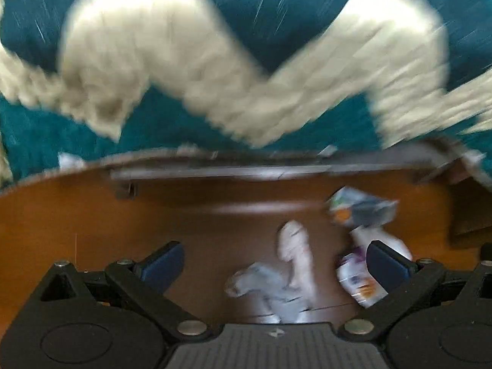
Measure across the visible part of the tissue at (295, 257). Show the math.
True size: about 12.8 cm
Opposite edges: (288, 221), (304, 300)
Size in pixels = sqrt((304 - 288)^2 + (300 - 221)^2) = 81 px
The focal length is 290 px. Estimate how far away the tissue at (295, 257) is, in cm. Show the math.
Depth = focal length * true size / size in pixels = 290 * 12.8 / 81 = 45.8 cm
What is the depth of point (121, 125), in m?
0.221
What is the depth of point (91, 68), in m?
0.140
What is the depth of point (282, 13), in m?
0.132
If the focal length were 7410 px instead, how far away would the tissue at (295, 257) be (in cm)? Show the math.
Depth = focal length * true size / size in pixels = 7410 * 12.8 / 81 = 1171.0 cm
